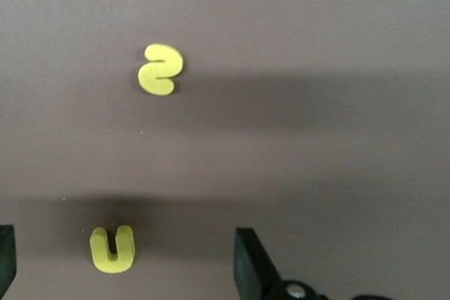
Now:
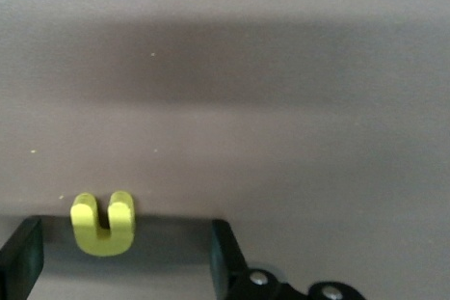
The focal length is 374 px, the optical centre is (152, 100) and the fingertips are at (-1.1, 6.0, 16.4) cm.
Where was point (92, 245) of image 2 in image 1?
[104, 264]
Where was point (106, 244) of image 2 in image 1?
[114, 264]
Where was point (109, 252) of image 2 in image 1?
[117, 270]
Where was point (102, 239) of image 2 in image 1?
[111, 261]
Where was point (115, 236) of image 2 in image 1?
[121, 258]
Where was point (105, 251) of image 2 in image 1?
[114, 269]
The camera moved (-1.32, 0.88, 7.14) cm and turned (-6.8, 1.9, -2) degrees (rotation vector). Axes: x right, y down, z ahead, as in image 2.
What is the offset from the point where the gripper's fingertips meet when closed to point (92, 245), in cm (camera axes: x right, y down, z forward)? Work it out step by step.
Match in image 1: (104, 264)
Lens distortion: small
With the camera's turn undone = (104, 264) rotated by (6.8, -1.9, 2) degrees = (89, 212)
Parallax in y = 212 - 245 = -33 px
Pixels from centre = 212 - 100 = 112 px
Depth = (focal length * move down - pixels from centre * move ahead) / parallax = (374 * 0.88 - 112 * 7.14) / (-33) = (329.12 - 799.68) / (-33) = -470.56 / (-33) = 14.3 cm
Right of the camera = (x - centre x) * depth / focal length = (92 - 152) * 14.3 / 374 = -2.3 cm
Down from the camera = (y - centre y) * depth / focal length = (245 - 100) * 14.3 / 374 = 5.5 cm
From the fingertips = (right, down, depth) - fingertips = (-2.3, 5.5, 14.3) - (-1.1, 6.0, 16.4) = (-1.2, -0.5, -2.1) cm
Between the fingers? yes
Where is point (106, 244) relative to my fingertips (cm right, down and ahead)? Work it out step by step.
Match in image 1: (114, 264)
Lens distortion: small
With the camera's turn undone = (114, 264) rotated by (6.8, -1.9, 2) degrees = (99, 212)
Parallax in y = 212 - 244 = -32 px
Pixels from centre = 212 - 100 = 112 px
Depth = (focal length * move down - pixels from centre * move ahead) / parallax = (374 * 0.88 - 112 * 7.14) / (-32) = (329.12 - 799.68) / (-32) = -470.56 / (-32) = 14.7 cm
Right of the camera = (x - centre x) * depth / focal length = (106 - 152) * 14.7 / 374 = -1.8 cm
Down from the camera = (y - centre y) * depth / focal length = (244 - 100) * 14.7 / 374 = 5.7 cm
From the fingertips = (right, down, depth) - fingertips = (-1.8, 5.7, 14.7) - (-1.1, 6.0, 16.4) = (-0.7, -0.3, -1.7) cm
Between the fingers? yes
